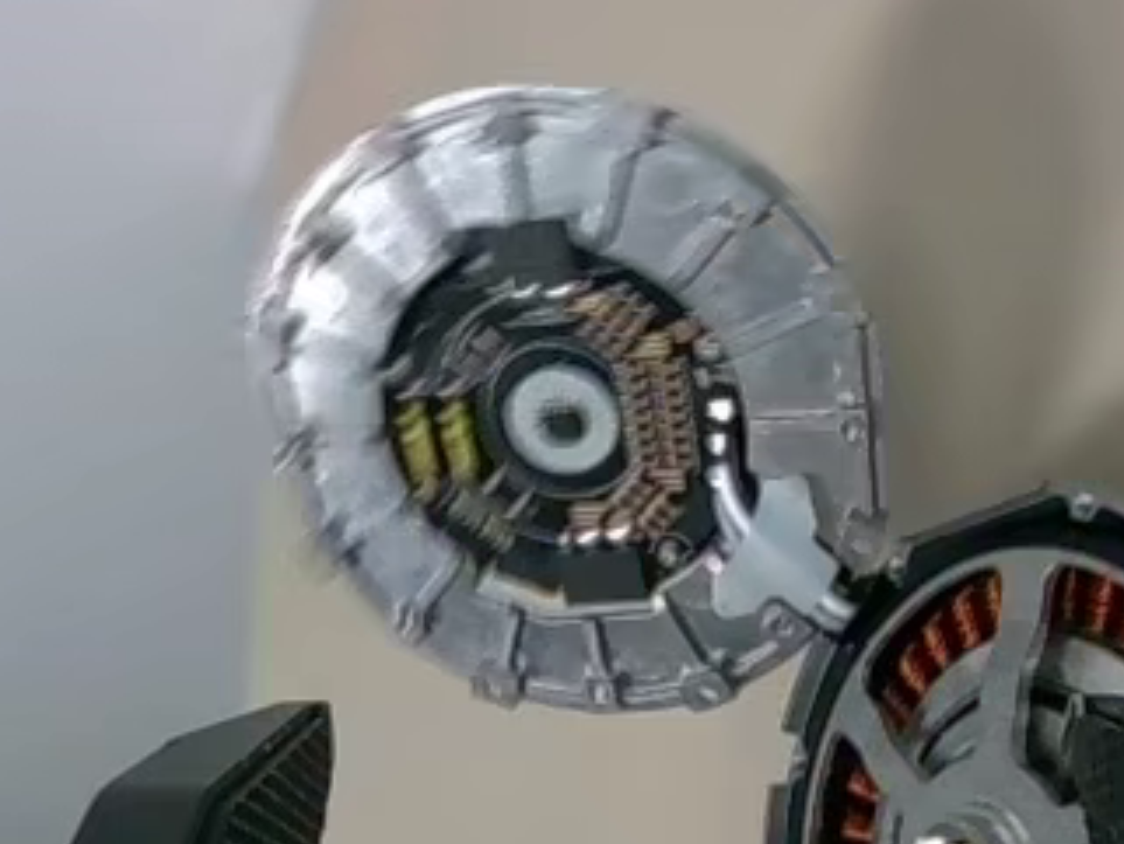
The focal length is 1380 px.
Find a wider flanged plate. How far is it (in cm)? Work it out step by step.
Position in the image: (565, 362)
Opposite edges: (397, 119), (756, 675)
Apparent size = √((756 - 397)² + (675 - 119)²) = 662 px
True size ≈ 8.8 cm
Distance from the camera = focal length × true size / apparent size = 1380 × 8.8 / 662 = 18.3 cm
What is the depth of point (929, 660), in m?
0.176
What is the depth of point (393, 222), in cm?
17.7
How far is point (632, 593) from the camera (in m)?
0.195
